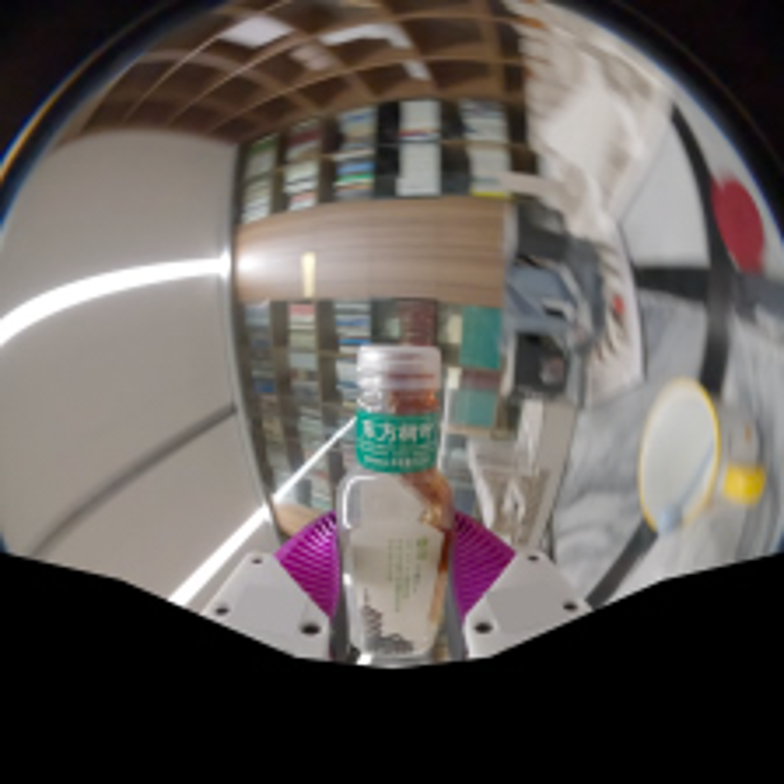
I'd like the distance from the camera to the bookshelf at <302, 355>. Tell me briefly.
The bookshelf at <302, 355> appears at a camera distance of 255.1 centimetres.
